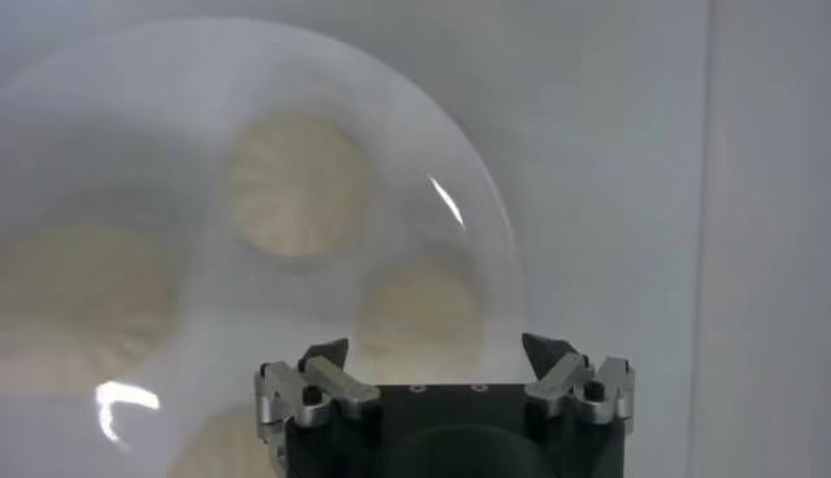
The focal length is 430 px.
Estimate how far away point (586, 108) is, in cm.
33.6
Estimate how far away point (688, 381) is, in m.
0.374
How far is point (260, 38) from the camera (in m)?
0.226
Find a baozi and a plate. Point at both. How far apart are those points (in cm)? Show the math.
Baozi: at (296, 185), depth ≈ 25.2 cm
Plate: at (481, 208), depth ≈ 27.6 cm
Difference in the image plane ≈ 11.3 cm
Depth difference = 27.6 - 25.2 = 2.4 cm
Distance = √(difference in the image plane² + depth difference²) = √(11.3² + 2.4²) = 11.6 cm
